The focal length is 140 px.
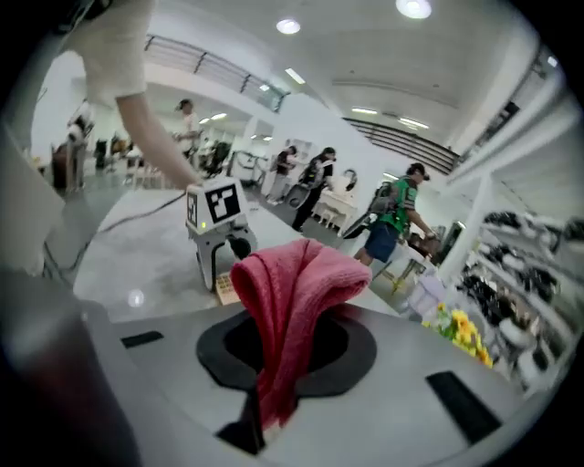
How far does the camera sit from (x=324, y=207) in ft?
10.736

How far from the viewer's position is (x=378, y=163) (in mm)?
2728

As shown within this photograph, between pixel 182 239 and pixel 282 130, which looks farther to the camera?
pixel 282 130

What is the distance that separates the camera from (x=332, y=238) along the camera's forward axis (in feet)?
9.179

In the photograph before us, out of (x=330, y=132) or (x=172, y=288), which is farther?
(x=330, y=132)

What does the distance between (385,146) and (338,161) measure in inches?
81.94

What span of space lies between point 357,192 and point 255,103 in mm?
4313

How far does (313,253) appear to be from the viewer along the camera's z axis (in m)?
0.115

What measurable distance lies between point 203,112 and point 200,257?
5.091 meters

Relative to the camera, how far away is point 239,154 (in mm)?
3727

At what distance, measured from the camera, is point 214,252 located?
223 millimetres

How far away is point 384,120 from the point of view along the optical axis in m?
4.243

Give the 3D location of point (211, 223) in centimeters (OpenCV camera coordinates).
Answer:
(-11.4, -0.7, 18.0)

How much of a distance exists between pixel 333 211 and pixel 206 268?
3.228m

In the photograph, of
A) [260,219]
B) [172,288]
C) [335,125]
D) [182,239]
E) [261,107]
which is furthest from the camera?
[261,107]

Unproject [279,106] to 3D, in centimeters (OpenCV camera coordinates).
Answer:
(-41.2, -433.2, 391.5)

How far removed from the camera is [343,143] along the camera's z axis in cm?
302.9
